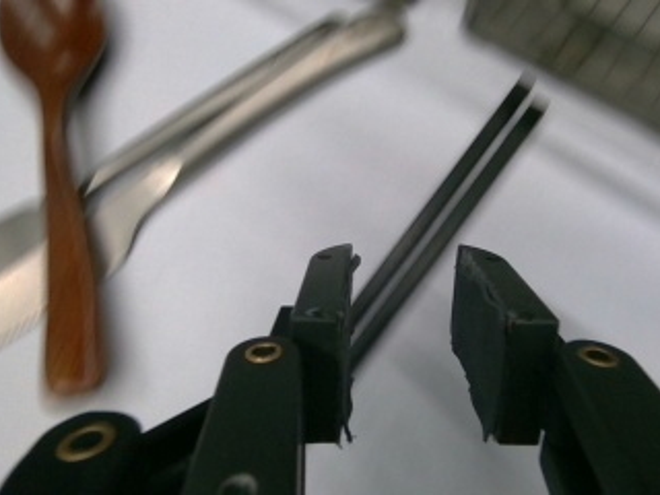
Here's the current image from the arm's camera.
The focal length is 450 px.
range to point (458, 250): 9.6 cm
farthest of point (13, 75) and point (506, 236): point (13, 75)
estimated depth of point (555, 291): 13.9 cm
